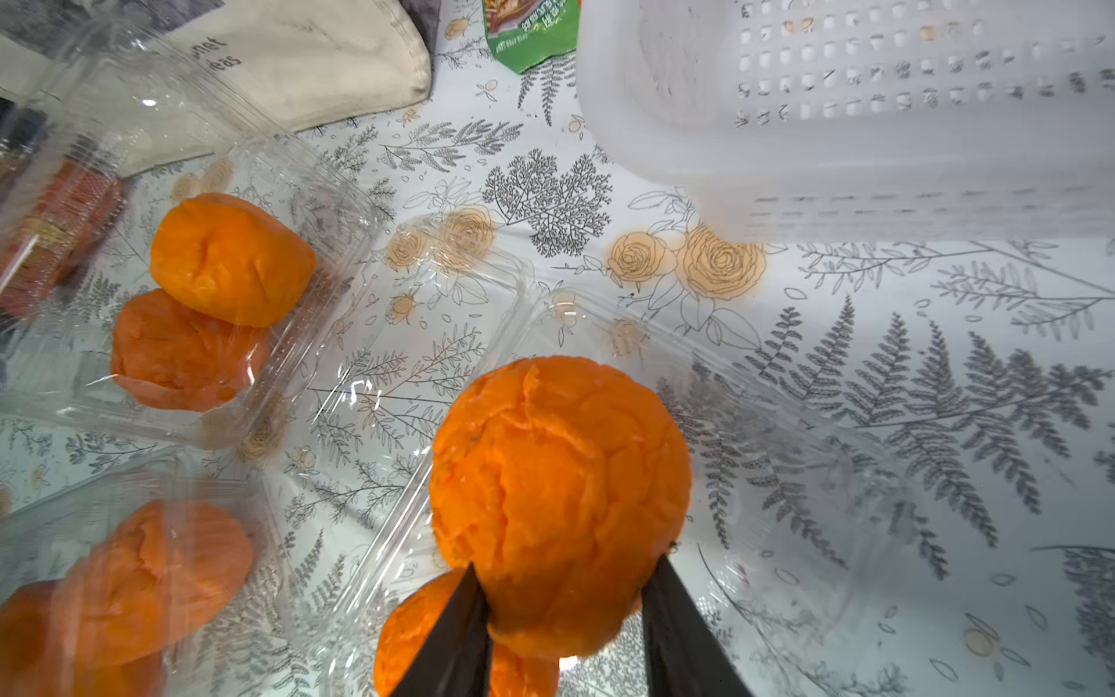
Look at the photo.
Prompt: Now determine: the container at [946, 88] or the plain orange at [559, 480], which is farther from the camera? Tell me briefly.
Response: The container, I'd say.

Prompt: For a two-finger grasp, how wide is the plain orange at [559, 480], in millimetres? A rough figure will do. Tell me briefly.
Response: Roughly 58 mm.

